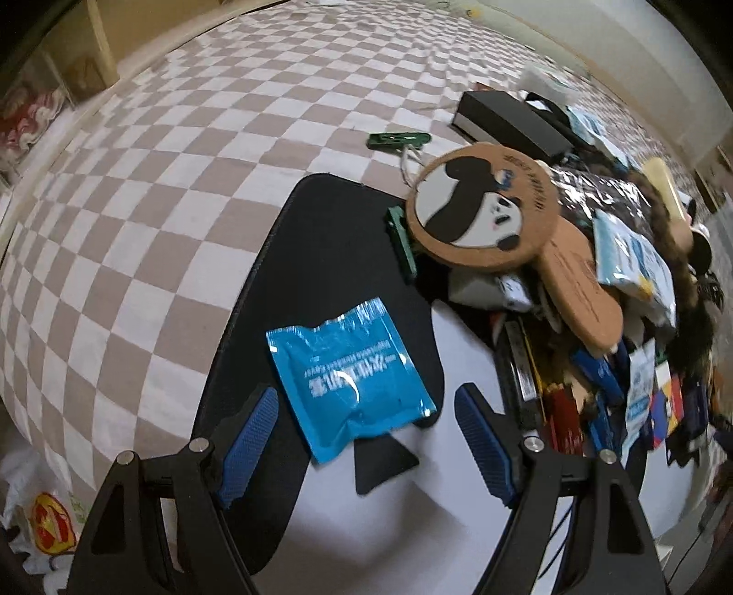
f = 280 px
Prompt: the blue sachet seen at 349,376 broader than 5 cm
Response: yep

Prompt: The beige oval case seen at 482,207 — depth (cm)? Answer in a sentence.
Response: The beige oval case seen at 482,207 appears at a camera distance of 14.4 cm.

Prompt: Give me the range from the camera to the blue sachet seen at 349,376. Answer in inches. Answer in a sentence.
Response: Measured from the camera, the blue sachet seen at 349,376 is 5.0 in away.

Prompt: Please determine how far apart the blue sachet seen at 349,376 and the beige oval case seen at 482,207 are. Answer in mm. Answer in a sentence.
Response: The straight-line distance between the blue sachet seen at 349,376 and the beige oval case seen at 482,207 is 118 mm.

